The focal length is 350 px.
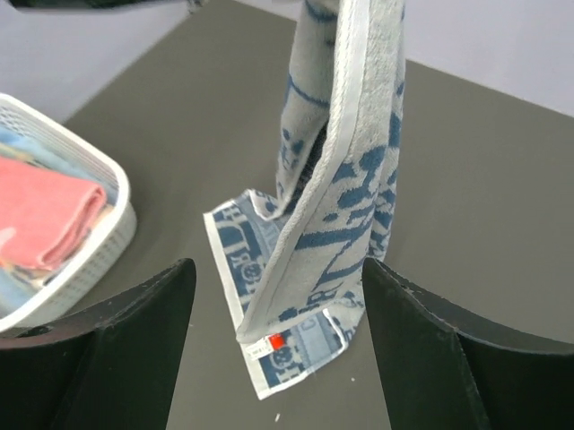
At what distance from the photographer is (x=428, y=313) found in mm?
88

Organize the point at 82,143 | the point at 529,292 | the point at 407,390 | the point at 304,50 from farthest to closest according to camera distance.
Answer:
the point at 82,143, the point at 529,292, the point at 304,50, the point at 407,390

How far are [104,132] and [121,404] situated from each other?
0.59 m

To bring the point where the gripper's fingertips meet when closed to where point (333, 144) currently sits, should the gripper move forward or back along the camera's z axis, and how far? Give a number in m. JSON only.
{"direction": "back", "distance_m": 0.034}

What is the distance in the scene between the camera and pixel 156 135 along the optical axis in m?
0.56

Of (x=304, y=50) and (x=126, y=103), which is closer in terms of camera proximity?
(x=304, y=50)

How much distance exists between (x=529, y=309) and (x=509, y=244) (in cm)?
8.3

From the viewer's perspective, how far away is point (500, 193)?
1.571ft

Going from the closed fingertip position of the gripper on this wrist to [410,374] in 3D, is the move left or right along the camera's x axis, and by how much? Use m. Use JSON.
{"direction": "right", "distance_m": 0.037}

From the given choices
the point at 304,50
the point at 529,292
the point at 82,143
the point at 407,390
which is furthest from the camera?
the point at 82,143

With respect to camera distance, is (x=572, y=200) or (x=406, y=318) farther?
(x=572, y=200)

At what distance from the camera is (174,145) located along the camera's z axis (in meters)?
0.55

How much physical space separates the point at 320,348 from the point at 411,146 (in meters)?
0.32

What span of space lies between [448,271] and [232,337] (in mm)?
274

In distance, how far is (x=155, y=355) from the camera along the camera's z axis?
101mm

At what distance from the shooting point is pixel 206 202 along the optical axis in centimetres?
49.9

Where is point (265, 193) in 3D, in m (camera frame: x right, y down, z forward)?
(-0.030, -0.034, 0.499)

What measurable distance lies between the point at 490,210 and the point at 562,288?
12.2 centimetres

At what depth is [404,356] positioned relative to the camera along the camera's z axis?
0.10 meters

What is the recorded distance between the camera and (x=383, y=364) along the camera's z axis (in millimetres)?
117

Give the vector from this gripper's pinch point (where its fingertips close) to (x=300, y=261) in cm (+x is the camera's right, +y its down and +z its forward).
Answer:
(0.9, -0.2, 0.3)

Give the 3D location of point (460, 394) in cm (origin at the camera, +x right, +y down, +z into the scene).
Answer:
(3.4, 3.4, 6.7)

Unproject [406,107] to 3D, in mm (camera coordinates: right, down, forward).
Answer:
(192, -178, 560)

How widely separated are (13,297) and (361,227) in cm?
44.3

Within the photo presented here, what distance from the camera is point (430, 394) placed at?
3.19 inches

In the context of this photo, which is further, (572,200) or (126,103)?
(126,103)

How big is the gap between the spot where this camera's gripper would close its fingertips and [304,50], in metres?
0.09
